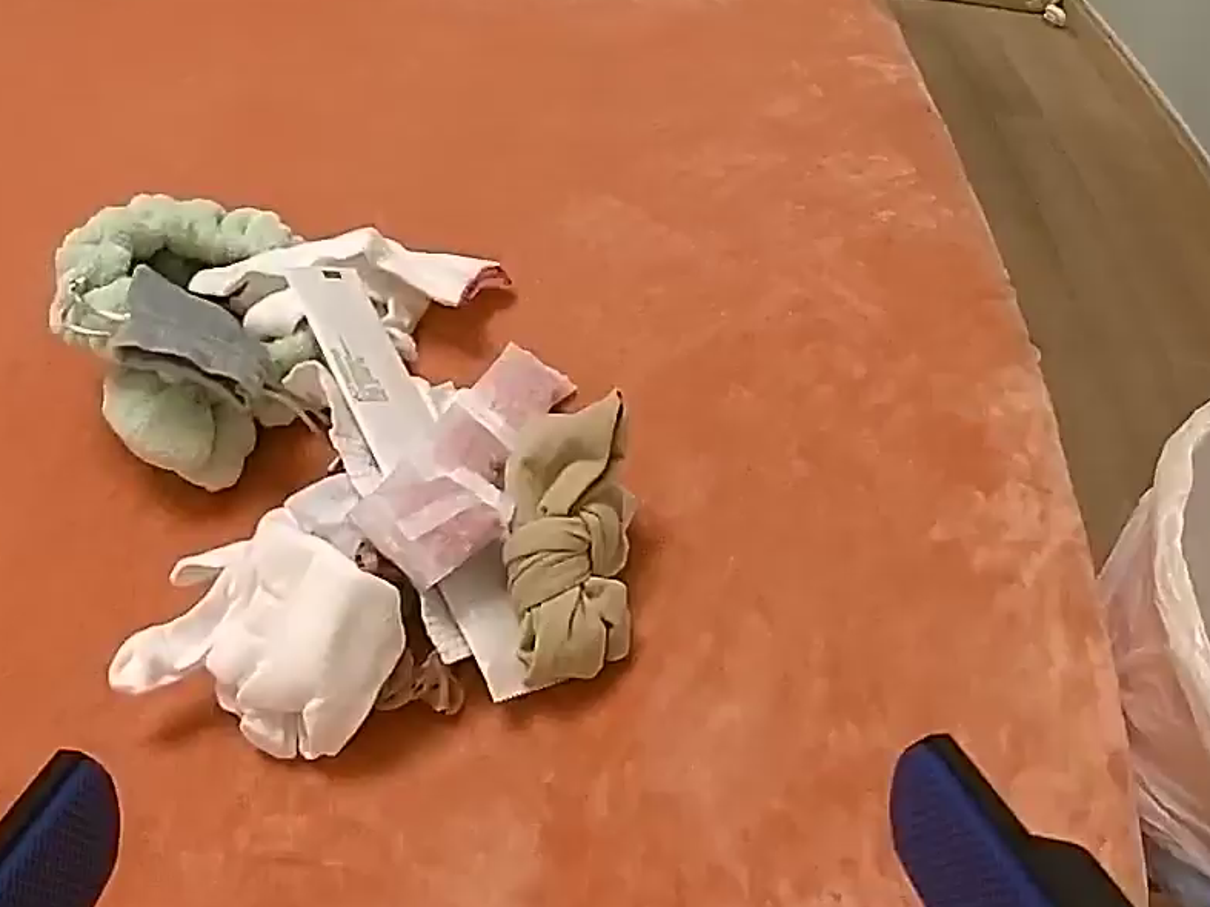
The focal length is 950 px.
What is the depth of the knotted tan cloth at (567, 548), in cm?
35.7
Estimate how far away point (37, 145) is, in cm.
69.3
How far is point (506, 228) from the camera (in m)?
0.54
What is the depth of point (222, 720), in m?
0.37
